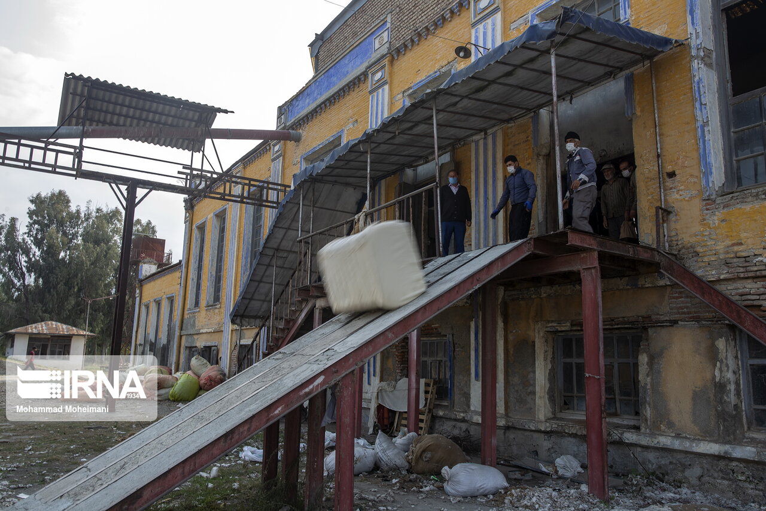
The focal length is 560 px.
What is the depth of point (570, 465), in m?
6.61
